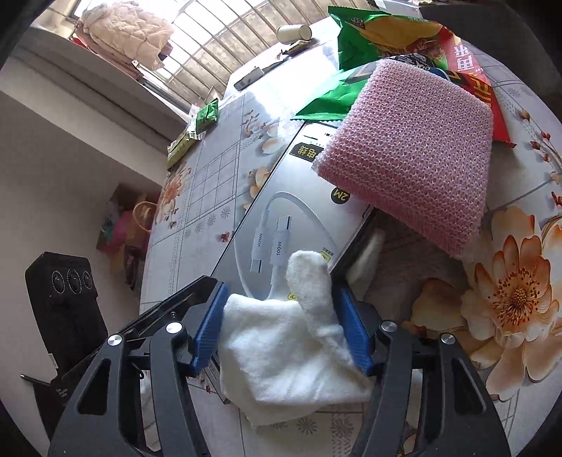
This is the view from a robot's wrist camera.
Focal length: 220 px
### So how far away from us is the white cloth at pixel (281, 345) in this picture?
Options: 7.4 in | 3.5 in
3.5 in

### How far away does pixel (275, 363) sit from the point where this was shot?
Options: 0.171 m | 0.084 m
0.084 m

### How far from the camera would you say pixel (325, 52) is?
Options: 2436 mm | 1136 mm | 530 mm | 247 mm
247 mm

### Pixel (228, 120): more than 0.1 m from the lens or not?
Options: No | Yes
Yes

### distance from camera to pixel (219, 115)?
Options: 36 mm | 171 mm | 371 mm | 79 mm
371 mm

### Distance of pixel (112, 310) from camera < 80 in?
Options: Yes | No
Yes

